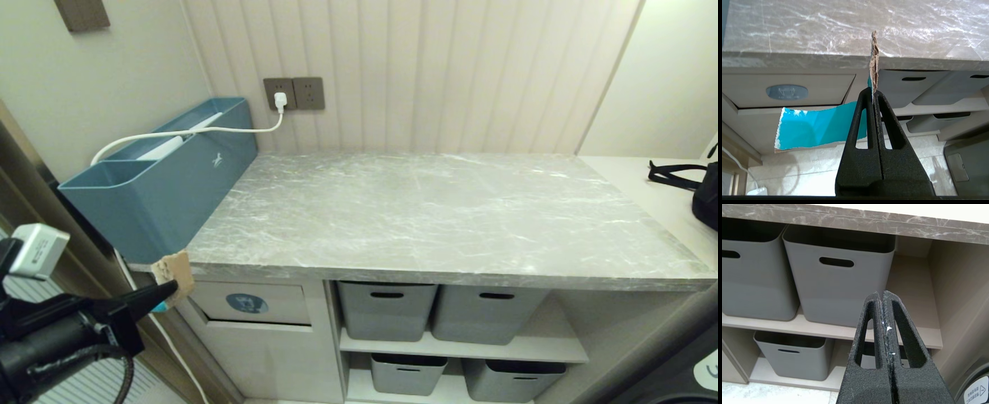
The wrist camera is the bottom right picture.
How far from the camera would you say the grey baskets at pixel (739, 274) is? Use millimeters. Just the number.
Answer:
569
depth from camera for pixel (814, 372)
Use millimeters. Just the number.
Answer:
945
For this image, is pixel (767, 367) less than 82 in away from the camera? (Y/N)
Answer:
Y
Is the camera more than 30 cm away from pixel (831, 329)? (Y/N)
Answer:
Y
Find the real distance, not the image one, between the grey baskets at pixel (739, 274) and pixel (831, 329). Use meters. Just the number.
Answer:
0.299
